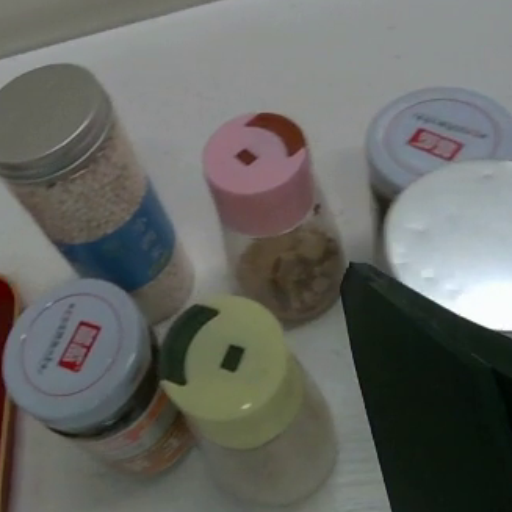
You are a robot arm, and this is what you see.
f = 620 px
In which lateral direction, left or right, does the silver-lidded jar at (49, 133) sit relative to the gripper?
left

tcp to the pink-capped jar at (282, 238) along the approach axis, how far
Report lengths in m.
0.084 m

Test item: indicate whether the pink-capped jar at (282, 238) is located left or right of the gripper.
right

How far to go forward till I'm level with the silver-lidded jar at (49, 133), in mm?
98 mm

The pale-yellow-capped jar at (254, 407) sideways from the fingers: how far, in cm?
2.7 cm to the right

